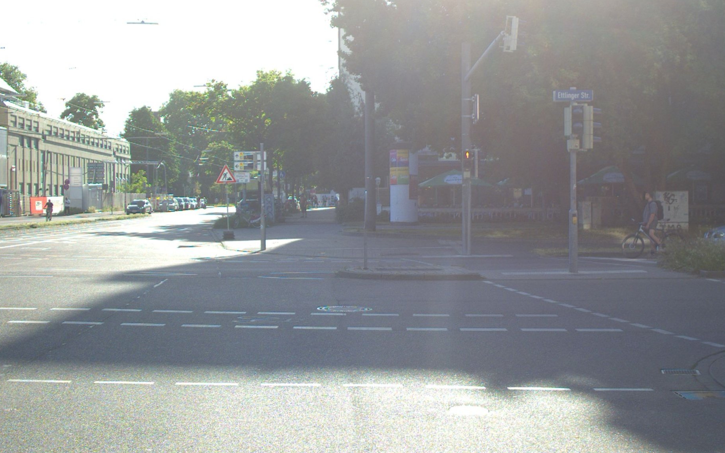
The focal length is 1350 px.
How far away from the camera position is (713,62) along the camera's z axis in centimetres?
4229

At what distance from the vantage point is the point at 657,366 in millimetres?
13177

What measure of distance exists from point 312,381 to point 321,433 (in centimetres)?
263

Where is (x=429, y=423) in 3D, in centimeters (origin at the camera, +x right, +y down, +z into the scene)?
(48, 141, 972)

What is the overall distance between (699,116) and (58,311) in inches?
1260

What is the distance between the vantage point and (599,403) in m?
10.9

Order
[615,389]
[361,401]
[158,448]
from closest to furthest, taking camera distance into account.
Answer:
[158,448], [361,401], [615,389]

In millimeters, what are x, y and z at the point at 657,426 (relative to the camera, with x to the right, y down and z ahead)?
(2106, 1420, 9688)

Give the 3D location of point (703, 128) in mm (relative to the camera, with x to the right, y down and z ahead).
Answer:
(10944, -3123, 43543)

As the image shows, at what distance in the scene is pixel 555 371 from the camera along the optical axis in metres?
12.8

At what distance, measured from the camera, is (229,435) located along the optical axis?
9093 millimetres

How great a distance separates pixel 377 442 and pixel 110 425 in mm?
1920

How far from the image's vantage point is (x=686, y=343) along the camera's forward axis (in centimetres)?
1520

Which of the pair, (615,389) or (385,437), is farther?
(615,389)

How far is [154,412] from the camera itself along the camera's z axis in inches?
397

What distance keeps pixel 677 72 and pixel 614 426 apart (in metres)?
34.0

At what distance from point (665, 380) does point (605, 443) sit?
140 inches

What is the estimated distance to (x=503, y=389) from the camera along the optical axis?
11525 mm

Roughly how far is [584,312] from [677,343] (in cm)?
358

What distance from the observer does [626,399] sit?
11125 millimetres

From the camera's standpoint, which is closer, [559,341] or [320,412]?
[320,412]

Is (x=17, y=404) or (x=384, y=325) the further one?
(x=384, y=325)

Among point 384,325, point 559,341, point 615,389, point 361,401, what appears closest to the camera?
point 361,401
